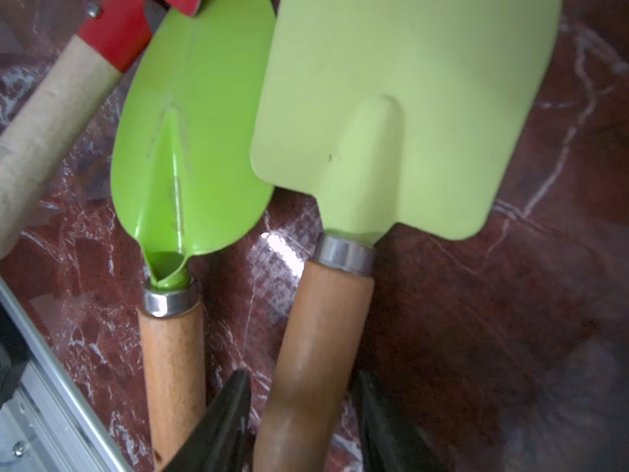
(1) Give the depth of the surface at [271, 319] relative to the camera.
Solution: approximately 0.110 metres
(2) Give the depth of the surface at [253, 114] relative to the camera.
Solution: approximately 0.084 metres
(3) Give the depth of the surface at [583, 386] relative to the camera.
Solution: approximately 0.080 metres
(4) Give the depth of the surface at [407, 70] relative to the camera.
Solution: approximately 0.078 metres
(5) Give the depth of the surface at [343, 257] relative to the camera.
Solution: approximately 0.079 metres
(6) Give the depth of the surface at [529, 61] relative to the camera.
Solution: approximately 0.072 metres
